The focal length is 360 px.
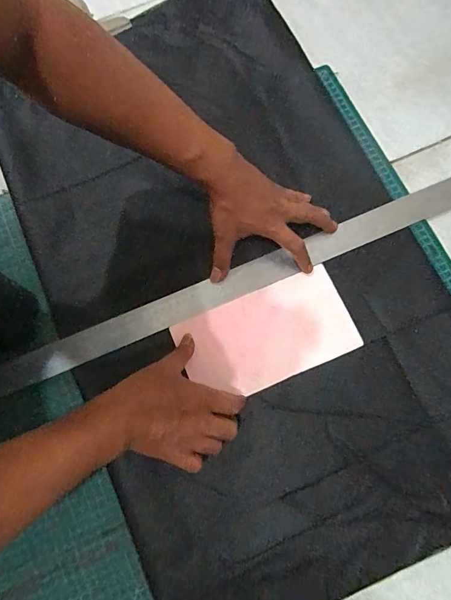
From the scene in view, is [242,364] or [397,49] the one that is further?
[397,49]

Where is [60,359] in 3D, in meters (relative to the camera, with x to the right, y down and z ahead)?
(-0.205, 0.073, 0.429)

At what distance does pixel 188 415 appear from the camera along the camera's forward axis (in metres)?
0.358

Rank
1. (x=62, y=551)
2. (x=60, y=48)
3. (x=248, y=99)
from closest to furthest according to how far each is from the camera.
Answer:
(x=60, y=48), (x=62, y=551), (x=248, y=99)

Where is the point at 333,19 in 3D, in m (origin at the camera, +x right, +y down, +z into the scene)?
(0.158, -0.422, 0.553)

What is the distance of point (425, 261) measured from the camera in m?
0.483

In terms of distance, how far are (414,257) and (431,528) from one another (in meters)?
0.308

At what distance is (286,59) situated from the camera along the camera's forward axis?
1.716 ft

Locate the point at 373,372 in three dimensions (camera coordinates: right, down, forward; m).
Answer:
(0.174, 0.087, 0.451)

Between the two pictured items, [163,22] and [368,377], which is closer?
[368,377]

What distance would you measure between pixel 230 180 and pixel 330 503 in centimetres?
36.5

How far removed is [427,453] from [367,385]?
9.6 centimetres

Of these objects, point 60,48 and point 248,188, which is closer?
point 60,48

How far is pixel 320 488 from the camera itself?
0.406 m

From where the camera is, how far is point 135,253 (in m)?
0.469

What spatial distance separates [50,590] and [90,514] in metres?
0.086

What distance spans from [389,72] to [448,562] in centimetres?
62.5

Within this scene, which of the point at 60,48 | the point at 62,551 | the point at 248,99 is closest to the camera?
the point at 60,48

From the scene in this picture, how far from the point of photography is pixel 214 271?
0.455 meters

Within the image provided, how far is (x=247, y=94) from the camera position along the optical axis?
1.711 ft

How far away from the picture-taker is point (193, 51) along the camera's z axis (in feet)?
1.752

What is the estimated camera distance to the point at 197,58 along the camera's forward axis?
0.532 metres

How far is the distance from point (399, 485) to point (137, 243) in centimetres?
41.9
